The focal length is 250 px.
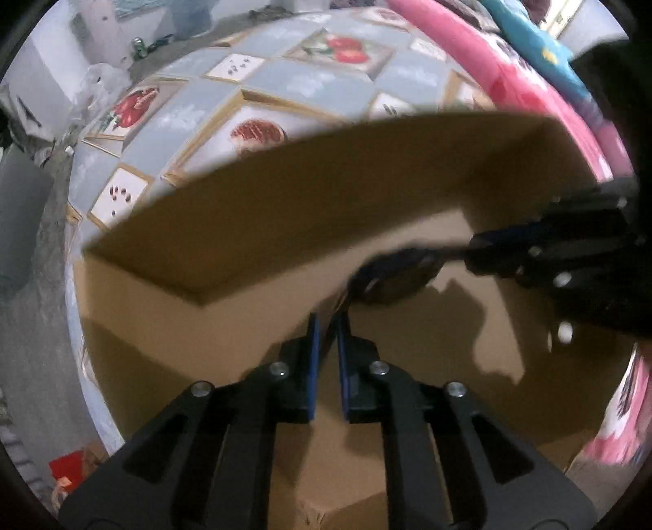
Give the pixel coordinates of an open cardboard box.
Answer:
[285, 212]

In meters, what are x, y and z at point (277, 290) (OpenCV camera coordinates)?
(-0.035, 0.022, 0.170)

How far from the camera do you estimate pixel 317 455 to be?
0.14 meters

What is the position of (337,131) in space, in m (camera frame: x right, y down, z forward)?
(0.003, -0.044, 0.079)

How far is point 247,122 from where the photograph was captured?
205 millimetres

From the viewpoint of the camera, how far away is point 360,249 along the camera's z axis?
0.18 m

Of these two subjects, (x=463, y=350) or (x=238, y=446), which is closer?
(x=238, y=446)

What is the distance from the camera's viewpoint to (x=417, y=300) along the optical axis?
6.99 inches

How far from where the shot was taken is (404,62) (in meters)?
0.26

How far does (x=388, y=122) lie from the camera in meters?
0.08

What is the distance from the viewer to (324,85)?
0.753 feet

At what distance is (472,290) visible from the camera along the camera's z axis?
7.26 inches

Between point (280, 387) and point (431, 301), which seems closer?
point (280, 387)

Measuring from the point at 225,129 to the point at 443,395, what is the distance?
0.25 meters

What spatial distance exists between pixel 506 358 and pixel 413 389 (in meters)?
0.18

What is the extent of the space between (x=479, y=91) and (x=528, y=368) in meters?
0.36

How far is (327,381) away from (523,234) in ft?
0.51

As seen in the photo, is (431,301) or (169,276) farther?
(431,301)
